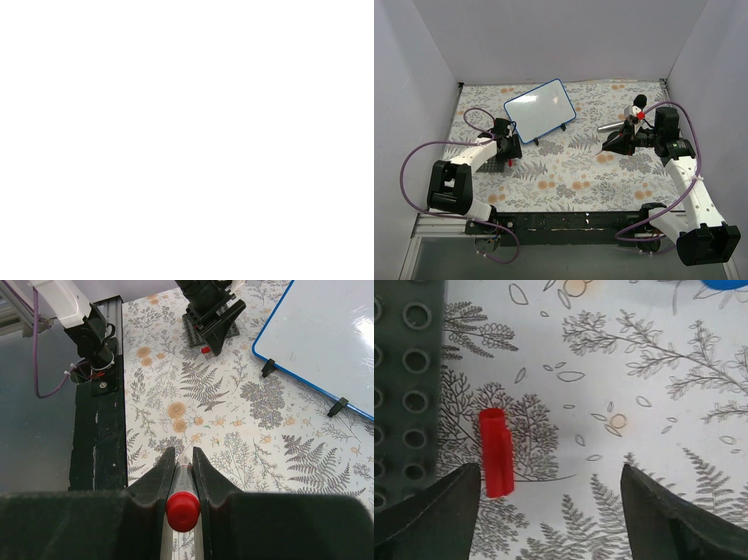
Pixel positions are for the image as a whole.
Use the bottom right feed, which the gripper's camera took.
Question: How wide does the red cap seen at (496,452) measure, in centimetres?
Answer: 1.3 cm.

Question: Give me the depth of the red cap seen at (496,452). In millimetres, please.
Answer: 160 mm.

